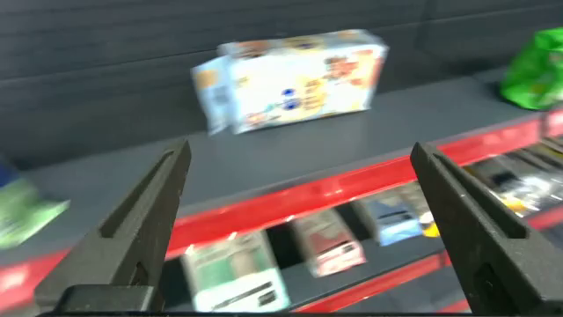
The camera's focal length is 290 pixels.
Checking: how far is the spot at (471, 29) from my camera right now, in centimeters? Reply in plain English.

In this image, the depth of the spot at (471, 29) is roughly 67.7cm.

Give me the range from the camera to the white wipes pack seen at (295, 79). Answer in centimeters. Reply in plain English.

The white wipes pack seen at (295, 79) has a depth from the camera of 37.8cm.

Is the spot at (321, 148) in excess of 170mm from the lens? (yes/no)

Yes

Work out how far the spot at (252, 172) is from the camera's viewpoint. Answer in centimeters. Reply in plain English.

The range from the camera to the spot at (252, 172) is 35.9cm.

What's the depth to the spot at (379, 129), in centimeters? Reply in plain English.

In camera coordinates, the spot at (379, 129) has a depth of 41.1cm.

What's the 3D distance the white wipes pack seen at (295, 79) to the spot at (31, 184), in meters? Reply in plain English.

The real-world distance between the white wipes pack seen at (295, 79) and the spot at (31, 184) is approximately 0.357m.

